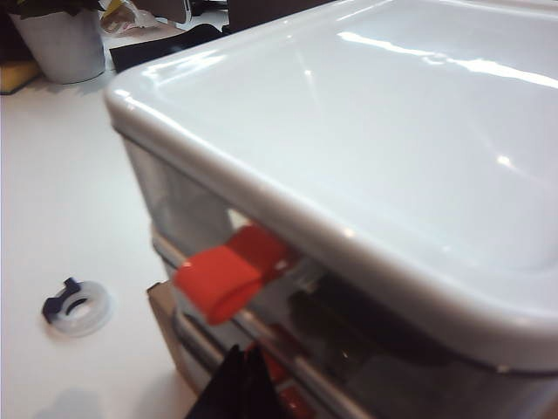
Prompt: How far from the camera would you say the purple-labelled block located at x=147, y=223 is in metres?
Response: not in frame

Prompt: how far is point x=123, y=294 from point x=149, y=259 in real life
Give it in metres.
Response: 0.046

